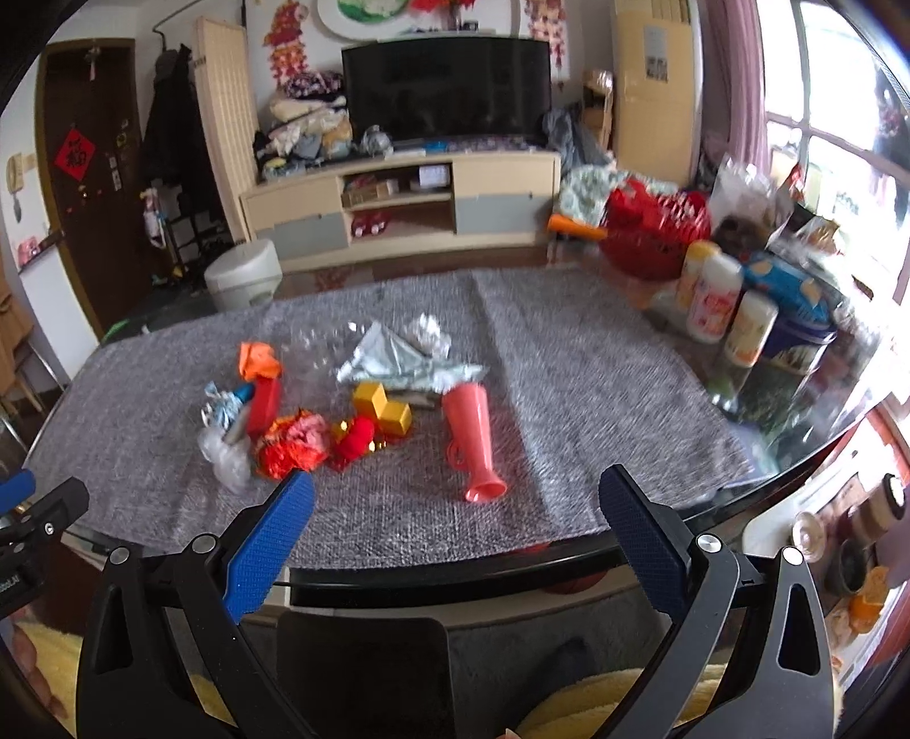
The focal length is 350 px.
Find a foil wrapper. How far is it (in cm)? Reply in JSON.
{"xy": [425, 335], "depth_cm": 34.5}
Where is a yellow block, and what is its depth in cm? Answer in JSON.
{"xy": [368, 398], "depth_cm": 26.7}
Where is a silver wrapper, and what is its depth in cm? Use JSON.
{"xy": [384, 357], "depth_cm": 33.8}
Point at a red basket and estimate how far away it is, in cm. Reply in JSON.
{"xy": [652, 232], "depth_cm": 40.9}
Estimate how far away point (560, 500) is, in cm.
22.9
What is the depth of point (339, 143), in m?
1.413
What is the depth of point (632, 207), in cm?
45.3
